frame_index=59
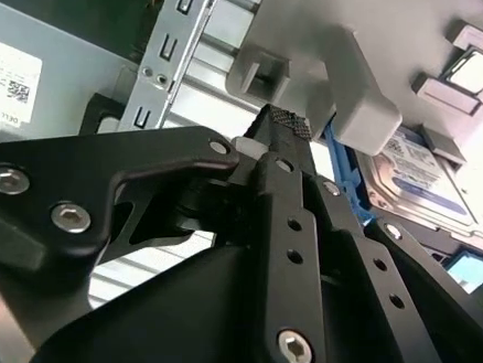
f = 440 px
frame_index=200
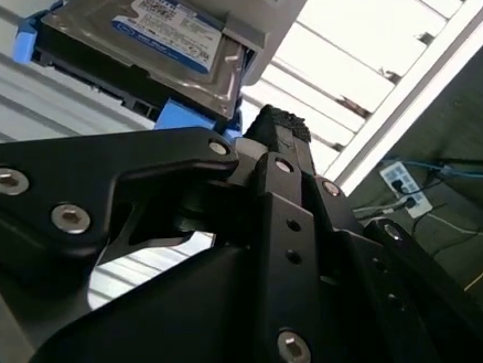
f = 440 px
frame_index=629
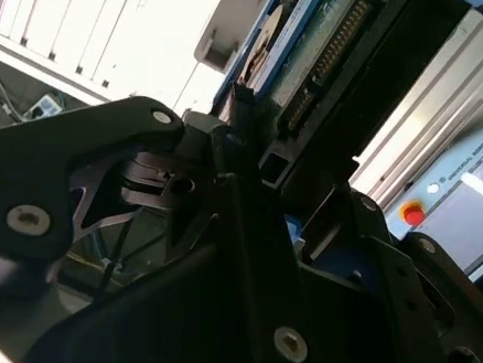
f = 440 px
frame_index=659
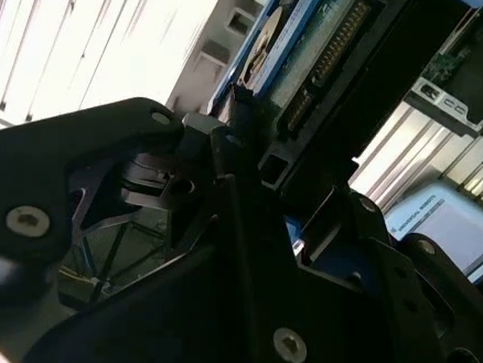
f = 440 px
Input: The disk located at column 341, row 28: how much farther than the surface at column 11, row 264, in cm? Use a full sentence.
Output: Relative to the camera, the disk located at column 341, row 28 is deeper than the surface at column 11, row 264 by 4.9cm.
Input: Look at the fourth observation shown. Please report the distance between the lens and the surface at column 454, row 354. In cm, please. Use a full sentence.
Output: The z-distance from the camera to the surface at column 454, row 354 is 9.7cm.
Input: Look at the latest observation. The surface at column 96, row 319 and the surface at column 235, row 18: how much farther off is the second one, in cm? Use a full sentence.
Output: With the surface at column 96, row 319 set to zero depth, the surface at column 235, row 18 sits at 46.8cm.
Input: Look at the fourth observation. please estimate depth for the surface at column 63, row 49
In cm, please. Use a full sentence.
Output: The depth at the surface at column 63, row 49 is 59.7cm.
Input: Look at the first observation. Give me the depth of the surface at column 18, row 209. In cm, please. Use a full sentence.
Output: Judging by eye, the surface at column 18, row 209 is 6.9cm from the camera.
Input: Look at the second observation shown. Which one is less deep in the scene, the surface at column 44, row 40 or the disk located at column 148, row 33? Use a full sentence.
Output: Of the two, the surface at column 44, row 40 and the disk located at column 148, row 33, the one nearest the camera is the surface at column 44, row 40.
